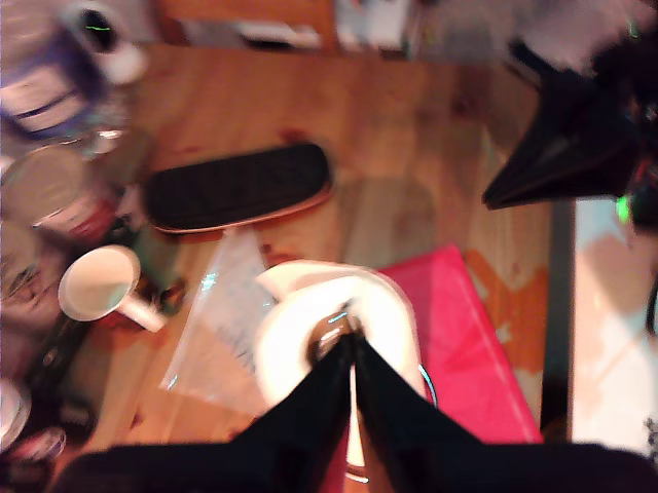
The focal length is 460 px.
**the depth at the spot at (628, 187), in millimetres?**
282

**At what distance from the camera does the spot at (612, 388) appear, in millimetres?**
460

**Between the mug near (99, 288) and the spot at (343, 423), which is at greater depth?**
mug near (99, 288)

**How far does the spot at (49, 155) lie from the point of view of this shot, in millimetres?**
538

**whats closer to the camera the spot at (487, 87) or the spot at (217, 317)**
spot at (217, 317)

